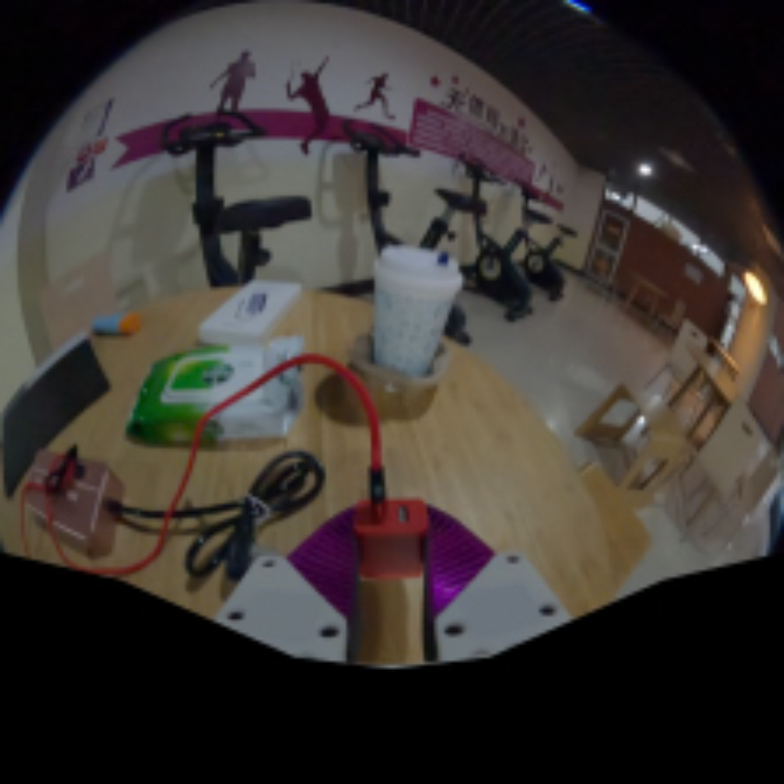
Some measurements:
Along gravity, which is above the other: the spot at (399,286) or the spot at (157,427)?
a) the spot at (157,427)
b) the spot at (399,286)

b

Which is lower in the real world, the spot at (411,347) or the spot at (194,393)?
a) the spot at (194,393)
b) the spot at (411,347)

a

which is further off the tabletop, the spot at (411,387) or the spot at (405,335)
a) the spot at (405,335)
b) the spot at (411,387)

a

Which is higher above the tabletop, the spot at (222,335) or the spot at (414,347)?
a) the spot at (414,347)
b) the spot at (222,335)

a

